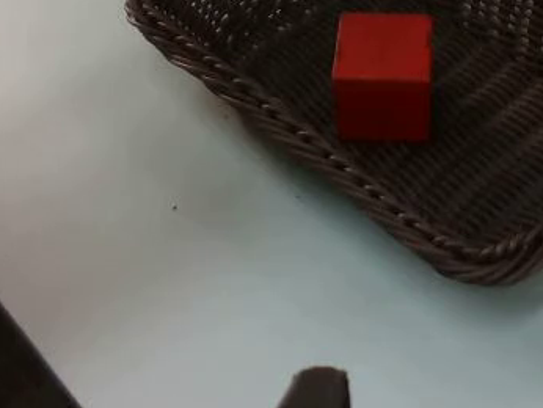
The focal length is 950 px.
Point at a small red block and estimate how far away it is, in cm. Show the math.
Location: (382, 74)
Edges: (380, 140), (383, 15)
Span in pixels = √((383 − 380)² + (140 − 15)²) = 125 px
Real span ≈ 6.6 cm
Distance from the camera = focal length × real span ÷ span in pixels = 950 × 6.6 ÷ 125 = 50.2 cm
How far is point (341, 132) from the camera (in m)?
0.51
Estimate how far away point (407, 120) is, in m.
0.50
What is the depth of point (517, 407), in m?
0.42
